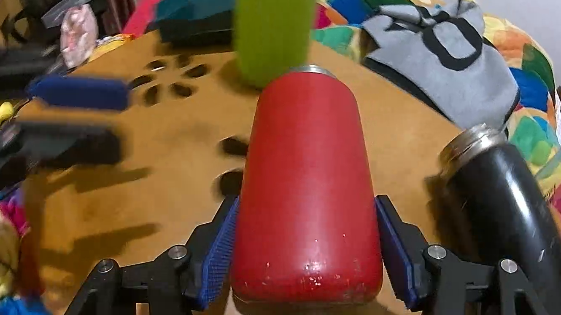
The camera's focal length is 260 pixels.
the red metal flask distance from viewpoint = 81 mm
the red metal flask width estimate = 54 mm
